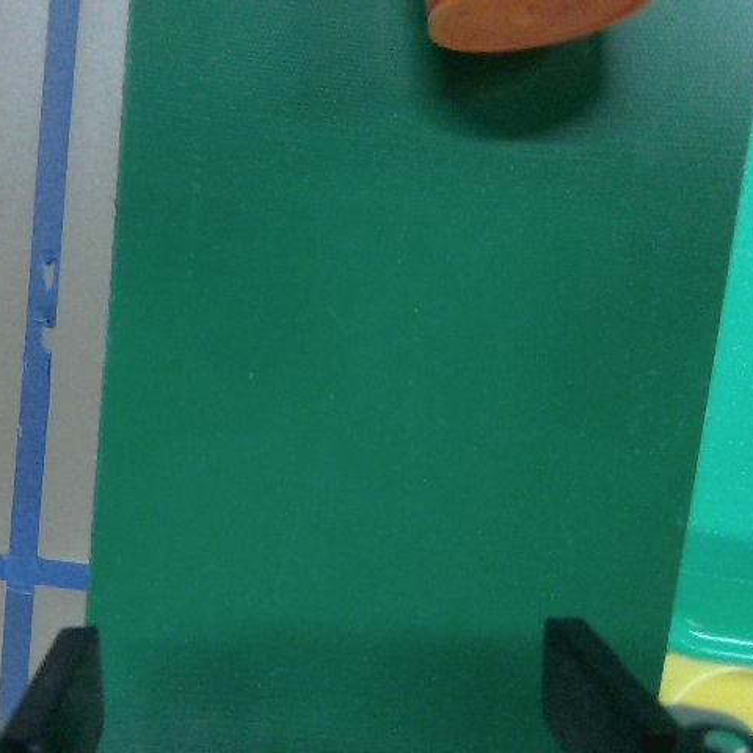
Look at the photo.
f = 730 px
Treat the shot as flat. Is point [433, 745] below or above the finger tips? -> Below
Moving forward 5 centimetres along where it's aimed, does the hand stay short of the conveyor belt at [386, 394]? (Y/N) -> N
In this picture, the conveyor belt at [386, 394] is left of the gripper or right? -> Right
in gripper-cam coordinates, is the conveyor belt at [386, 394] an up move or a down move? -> Up
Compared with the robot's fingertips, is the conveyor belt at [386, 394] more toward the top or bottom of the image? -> Top
